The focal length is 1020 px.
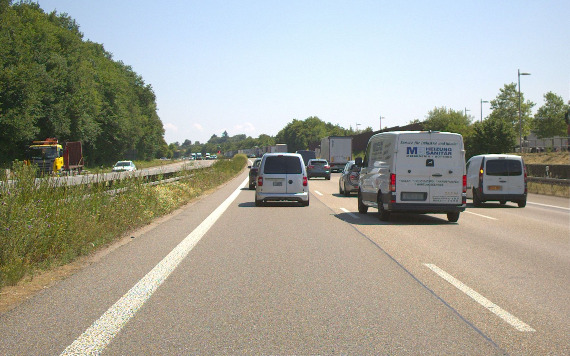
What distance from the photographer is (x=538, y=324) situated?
9800 millimetres

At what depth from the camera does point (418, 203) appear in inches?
942

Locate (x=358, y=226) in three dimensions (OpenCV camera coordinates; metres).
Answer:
(1.77, 1.22, 23.96)

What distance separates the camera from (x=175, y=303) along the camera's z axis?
35.8ft

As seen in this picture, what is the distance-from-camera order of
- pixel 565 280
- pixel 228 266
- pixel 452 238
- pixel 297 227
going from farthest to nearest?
pixel 297 227, pixel 452 238, pixel 228 266, pixel 565 280

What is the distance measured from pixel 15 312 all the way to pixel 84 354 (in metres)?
2.72

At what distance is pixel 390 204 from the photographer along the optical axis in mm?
25696

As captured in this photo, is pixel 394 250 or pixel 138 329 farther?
pixel 394 250

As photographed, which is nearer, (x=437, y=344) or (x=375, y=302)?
(x=437, y=344)

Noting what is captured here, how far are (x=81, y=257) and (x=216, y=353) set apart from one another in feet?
24.9

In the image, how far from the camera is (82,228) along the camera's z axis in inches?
664

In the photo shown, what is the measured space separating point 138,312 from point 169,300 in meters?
0.97

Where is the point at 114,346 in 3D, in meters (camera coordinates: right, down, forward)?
(-1.40, 1.42, 8.40)

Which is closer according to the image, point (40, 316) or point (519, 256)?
point (40, 316)

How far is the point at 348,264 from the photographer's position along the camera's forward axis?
15.3m

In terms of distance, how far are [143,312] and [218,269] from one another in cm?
402

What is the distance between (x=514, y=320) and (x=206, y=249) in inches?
331

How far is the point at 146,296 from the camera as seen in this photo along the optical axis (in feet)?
37.7

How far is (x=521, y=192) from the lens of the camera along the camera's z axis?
33269 mm

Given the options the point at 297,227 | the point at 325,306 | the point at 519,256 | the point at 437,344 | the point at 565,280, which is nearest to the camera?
the point at 437,344

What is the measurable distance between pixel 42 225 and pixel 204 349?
19.7ft

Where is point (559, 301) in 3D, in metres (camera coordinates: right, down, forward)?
(3.13, 1.43, 11.54)

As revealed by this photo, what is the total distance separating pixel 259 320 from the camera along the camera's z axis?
32.3 feet
